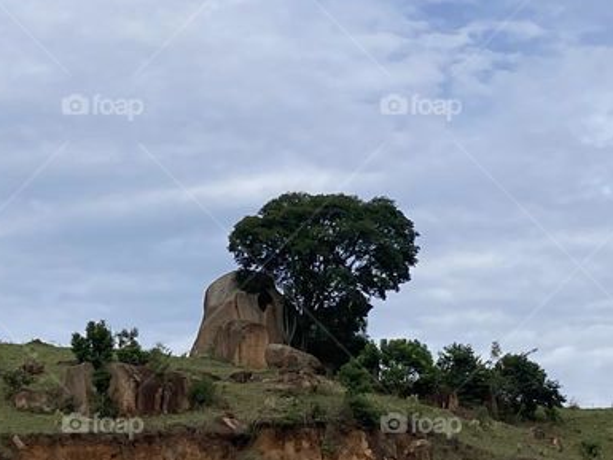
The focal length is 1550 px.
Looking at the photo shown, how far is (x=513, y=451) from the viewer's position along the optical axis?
5174cm

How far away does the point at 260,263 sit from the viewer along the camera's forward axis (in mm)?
67240

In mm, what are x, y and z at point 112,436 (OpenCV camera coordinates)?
(-5769, 6169, 46585)

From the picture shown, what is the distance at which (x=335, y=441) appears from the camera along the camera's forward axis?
160ft

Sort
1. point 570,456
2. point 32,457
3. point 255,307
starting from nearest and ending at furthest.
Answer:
point 32,457 < point 570,456 < point 255,307

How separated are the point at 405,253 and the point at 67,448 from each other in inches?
1024

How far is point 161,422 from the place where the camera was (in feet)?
157

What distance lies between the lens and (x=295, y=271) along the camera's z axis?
66.9 m

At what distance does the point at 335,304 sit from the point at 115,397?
63.9 ft

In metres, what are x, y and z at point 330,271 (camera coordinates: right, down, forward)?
(1.04, 1.79, 66.71)

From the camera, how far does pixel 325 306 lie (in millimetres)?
66805

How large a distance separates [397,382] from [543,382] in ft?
28.7

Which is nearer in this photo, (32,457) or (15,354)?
(32,457)

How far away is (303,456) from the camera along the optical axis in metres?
48.3

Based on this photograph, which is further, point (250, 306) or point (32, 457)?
point (250, 306)

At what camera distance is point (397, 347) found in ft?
188

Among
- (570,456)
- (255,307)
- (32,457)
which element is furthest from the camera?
(255,307)

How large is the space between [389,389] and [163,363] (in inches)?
350

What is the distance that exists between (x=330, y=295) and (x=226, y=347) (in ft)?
24.8

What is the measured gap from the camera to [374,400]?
50.8 metres

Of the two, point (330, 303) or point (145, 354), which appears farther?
point (330, 303)

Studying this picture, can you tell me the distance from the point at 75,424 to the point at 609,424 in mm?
25591

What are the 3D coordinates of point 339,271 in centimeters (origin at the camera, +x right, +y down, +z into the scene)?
(145, 180, 6687)
